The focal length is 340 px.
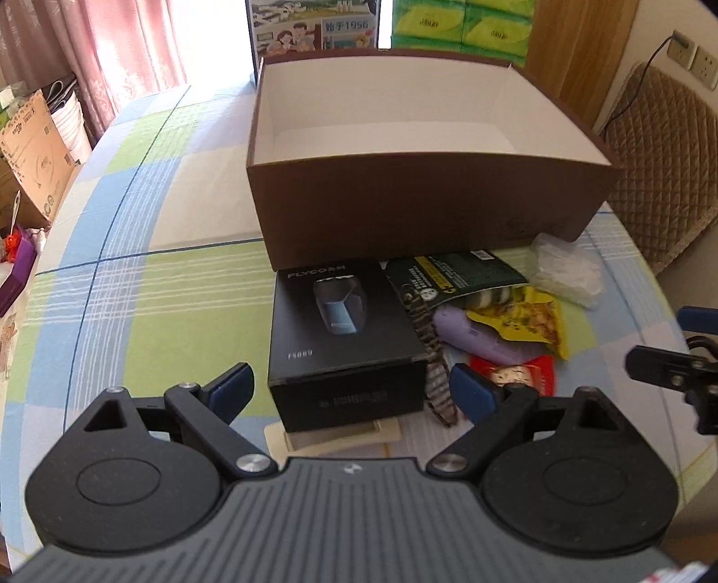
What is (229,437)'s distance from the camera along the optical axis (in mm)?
67

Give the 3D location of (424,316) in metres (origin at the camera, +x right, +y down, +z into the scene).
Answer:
(0.052, 0.023, 0.243)

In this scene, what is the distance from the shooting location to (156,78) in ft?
3.666

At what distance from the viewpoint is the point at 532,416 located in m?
0.082

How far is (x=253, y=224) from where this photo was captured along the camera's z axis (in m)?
0.333

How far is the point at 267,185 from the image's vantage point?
0.212 metres

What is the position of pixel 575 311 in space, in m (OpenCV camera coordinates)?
(0.224, 0.026, 0.284)

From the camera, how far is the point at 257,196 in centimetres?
21.8

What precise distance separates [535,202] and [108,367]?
1.377 ft

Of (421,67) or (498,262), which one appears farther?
(421,67)

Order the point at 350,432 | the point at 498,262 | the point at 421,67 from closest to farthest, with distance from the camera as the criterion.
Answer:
the point at 350,432 < the point at 498,262 < the point at 421,67

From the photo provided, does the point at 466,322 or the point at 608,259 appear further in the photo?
the point at 608,259

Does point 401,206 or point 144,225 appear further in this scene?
point 144,225

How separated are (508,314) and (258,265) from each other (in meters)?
0.229

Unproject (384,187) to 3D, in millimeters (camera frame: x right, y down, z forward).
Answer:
(22, -70, 229)

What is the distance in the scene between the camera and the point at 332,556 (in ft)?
0.123

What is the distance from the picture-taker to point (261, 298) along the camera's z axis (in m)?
0.288

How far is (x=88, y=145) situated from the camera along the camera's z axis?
3.659ft

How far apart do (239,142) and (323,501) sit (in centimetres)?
46.4

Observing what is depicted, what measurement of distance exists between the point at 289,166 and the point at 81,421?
0.182m

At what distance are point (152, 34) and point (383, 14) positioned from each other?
3.908 ft

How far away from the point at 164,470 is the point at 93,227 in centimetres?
42.7

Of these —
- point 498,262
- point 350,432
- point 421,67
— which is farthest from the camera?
point 421,67
